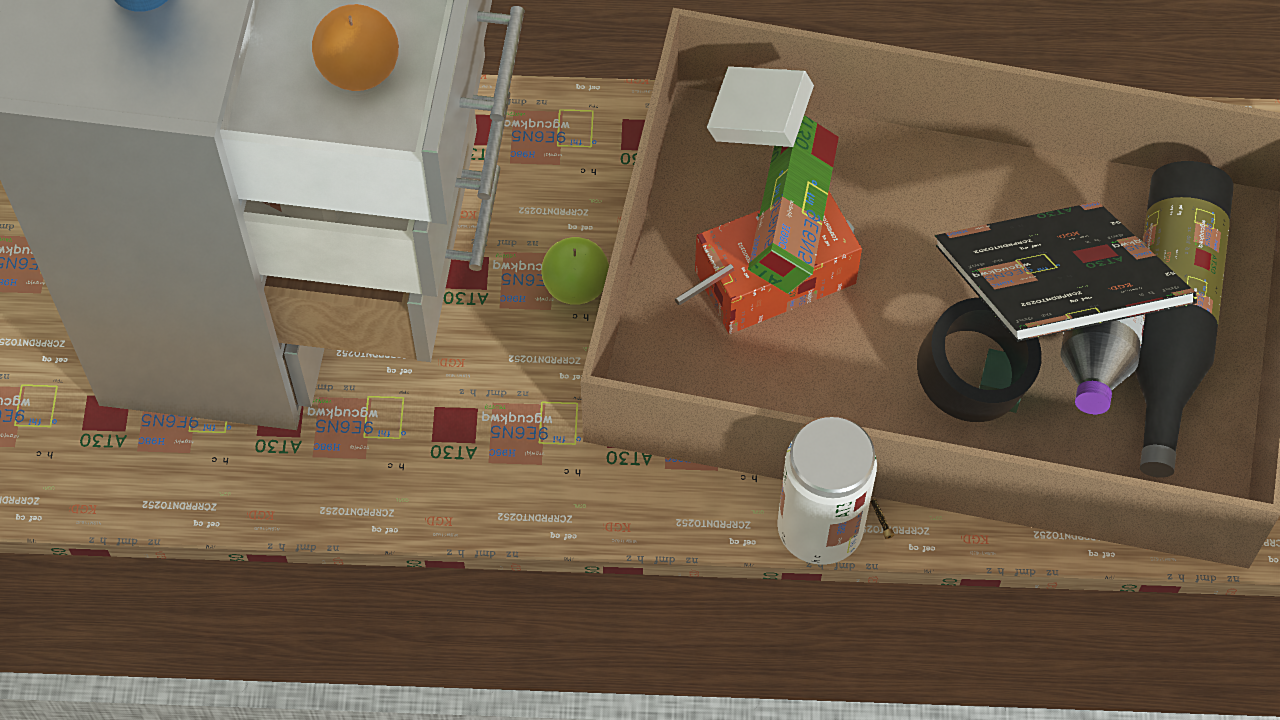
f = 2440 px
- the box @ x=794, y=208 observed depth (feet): 7
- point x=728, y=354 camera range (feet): 7
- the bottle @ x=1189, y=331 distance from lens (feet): 7
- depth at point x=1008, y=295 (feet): 7
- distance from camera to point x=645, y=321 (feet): 7
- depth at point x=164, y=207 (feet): 6
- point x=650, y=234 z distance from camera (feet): 8
